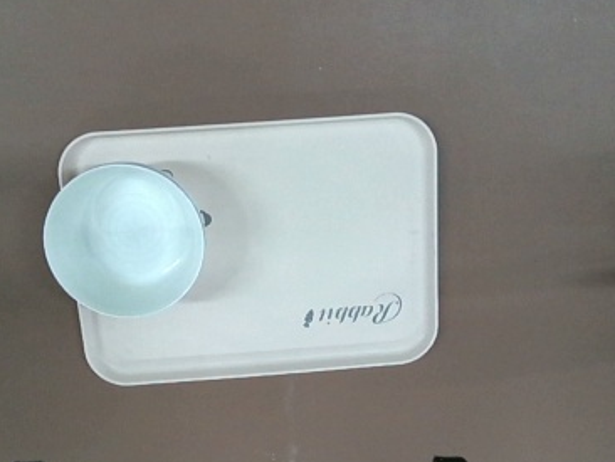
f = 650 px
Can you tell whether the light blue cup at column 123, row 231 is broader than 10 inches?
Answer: no
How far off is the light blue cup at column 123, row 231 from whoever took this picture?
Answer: 20.6 inches
